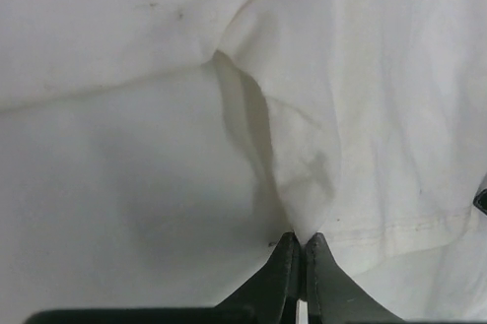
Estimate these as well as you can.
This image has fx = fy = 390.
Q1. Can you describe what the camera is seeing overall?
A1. A pale, whitish piece of fabric with soft folds and a stitched hem fills much of the view, lying over a smooth, light surface. Dark gripper fingers come in from the bottom edge, with their tips close together at the fabric. A small part of something black shows at the right edge.

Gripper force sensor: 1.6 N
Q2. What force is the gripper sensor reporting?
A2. 1.6 N

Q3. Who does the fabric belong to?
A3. I can't tell from the photo who owns it.

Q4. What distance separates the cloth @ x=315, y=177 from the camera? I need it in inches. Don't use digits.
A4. Six inches.

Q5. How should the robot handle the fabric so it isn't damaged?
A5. Pinch a fold gently and lift it slowly, without yanking on the stitching.

